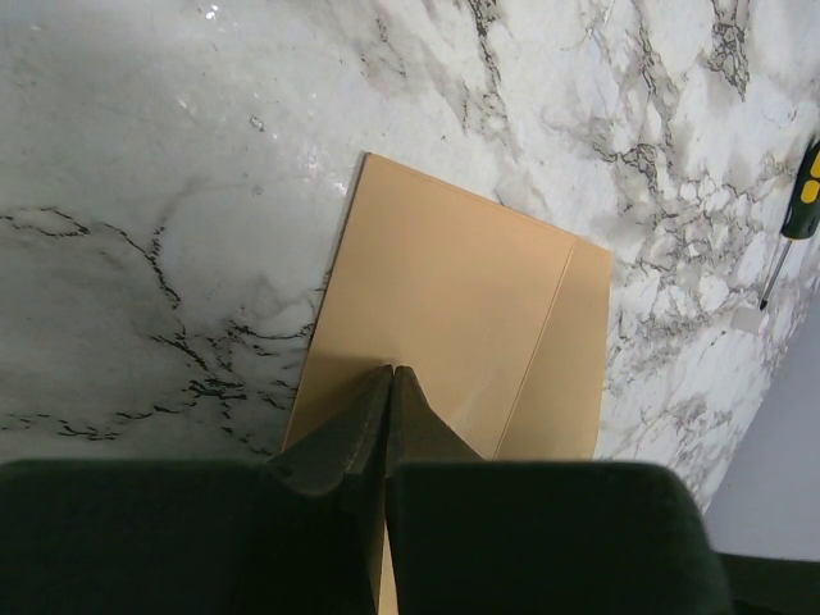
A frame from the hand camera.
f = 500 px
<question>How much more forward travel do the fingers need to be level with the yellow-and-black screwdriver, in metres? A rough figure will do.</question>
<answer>0.24 m.</answer>
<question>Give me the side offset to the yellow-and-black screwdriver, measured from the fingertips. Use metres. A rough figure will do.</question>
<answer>0.32 m right.</answer>
